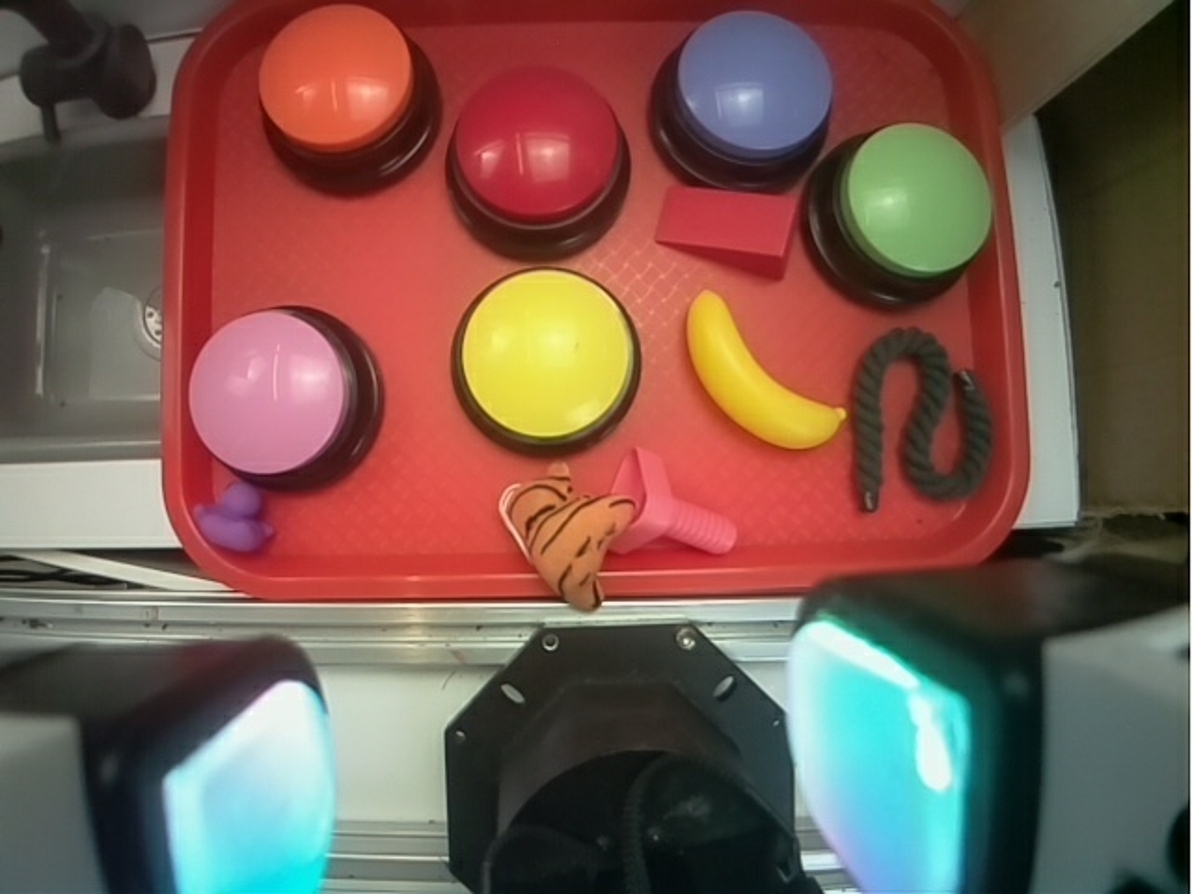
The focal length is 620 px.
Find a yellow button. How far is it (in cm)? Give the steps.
Position in the image: (550, 356)
Edge pixels: (455, 361), (639, 361)
Size in pixels = 639 - 455 = 184 px
Actual size ≈ 7.9 cm
Depth = focal length * actual size / size in pixels = 620 * 7.9 / 184 = 26.6 cm
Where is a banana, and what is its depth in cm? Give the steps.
Position in the image: (755, 373)
Edge pixels: (686, 322), (820, 444)
Size in pixels = sqrt((820 - 686)^2 + (444 - 322)^2) = 181 px
Actual size ≈ 8.1 cm
Depth = focal length * actual size / size in pixels = 620 * 8.1 / 181 = 27.7 cm
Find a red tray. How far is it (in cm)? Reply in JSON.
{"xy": [189, 373], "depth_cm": 27.8}
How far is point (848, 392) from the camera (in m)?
0.29
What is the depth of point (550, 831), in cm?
19.8
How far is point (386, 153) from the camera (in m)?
0.27
